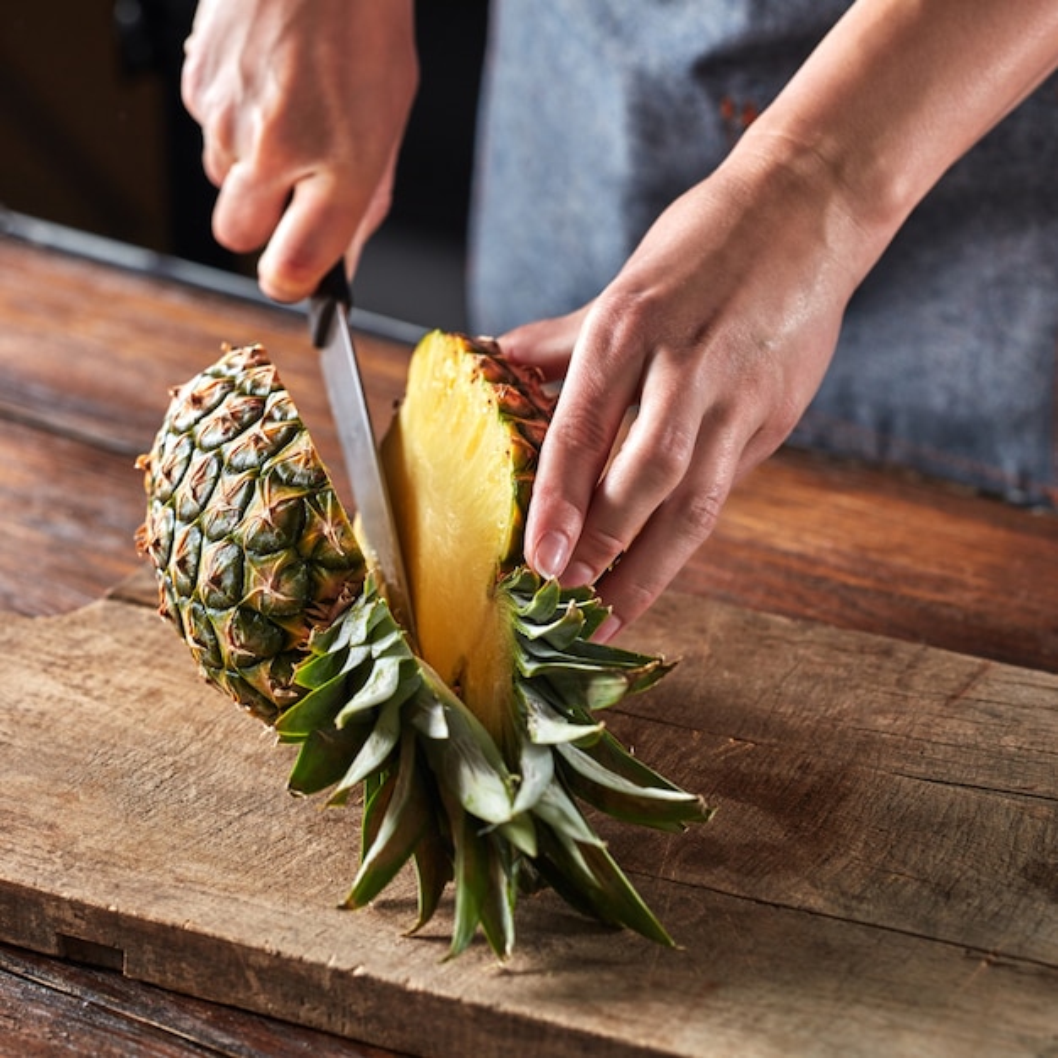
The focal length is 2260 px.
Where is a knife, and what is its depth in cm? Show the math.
Location: (357, 436)
Endpoints: (323, 278), (411, 636)
Size in pixels = sqrt((411 - 323)^2 + (636 - 278)^2) = 369 px
Real size: about 12.8 cm
Distance from the camera = focal length * real size / size in pixels = 2260 * 12.8 / 369 = 78.4 cm
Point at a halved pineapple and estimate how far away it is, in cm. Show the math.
Location: (357, 673)
Endpoints: (215, 369), (666, 942)
Size in pixels = sqrt((666 - 215)^2 + (942 - 369)^2) = 729 px
Real size: about 21.5 cm
Distance from the camera = focal length * real size / size in pixels = 2260 * 21.5 / 729 = 66.7 cm
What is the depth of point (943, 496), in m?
0.91
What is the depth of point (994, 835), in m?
0.68
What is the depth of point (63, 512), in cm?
87.0
